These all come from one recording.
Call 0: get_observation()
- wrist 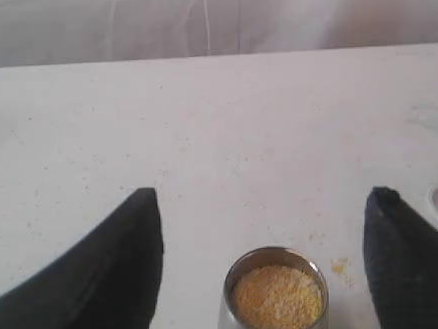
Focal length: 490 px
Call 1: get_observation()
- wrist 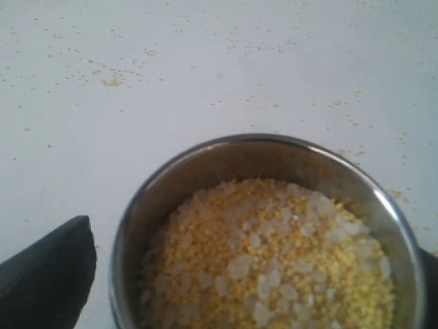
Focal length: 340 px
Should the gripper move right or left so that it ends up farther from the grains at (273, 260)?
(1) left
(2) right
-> (1) left
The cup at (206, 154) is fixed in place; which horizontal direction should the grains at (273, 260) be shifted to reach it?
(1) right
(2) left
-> (2) left
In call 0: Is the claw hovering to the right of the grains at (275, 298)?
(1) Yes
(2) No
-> (2) No
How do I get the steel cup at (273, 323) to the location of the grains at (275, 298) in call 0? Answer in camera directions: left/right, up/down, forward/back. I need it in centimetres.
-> Right 0.2 centimetres, up 0.9 centimetres, forward 1.5 centimetres
